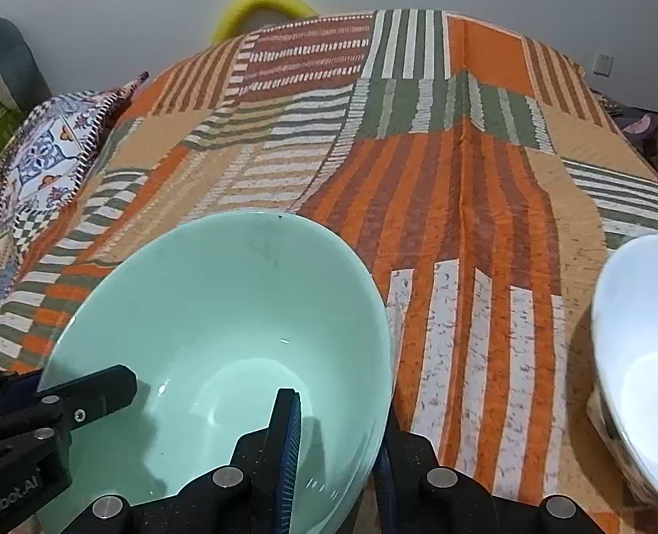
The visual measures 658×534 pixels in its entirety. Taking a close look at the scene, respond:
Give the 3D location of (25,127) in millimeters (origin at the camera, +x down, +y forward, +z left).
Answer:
(-317, 611, 636)

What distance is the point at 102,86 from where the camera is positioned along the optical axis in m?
1.230

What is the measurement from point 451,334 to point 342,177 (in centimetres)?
16.4

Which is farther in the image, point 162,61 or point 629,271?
point 162,61

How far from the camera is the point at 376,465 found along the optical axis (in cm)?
8.8

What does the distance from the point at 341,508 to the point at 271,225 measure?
0.335 feet

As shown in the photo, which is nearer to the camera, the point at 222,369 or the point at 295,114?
the point at 222,369

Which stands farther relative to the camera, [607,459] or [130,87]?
[130,87]

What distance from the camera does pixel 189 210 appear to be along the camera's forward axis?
32.4cm

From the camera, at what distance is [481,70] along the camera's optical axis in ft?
1.318

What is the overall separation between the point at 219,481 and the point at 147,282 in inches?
4.44

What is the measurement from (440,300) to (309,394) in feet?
0.248

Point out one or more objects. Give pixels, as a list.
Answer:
- yellow ring [262, 12]

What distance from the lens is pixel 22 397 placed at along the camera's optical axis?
4.72 inches

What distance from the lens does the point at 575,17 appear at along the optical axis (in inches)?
39.73

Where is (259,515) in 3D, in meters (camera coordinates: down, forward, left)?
(0.048, 0.065, 0.014)

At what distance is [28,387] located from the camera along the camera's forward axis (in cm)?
12.4

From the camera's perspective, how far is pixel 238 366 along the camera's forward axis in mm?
160
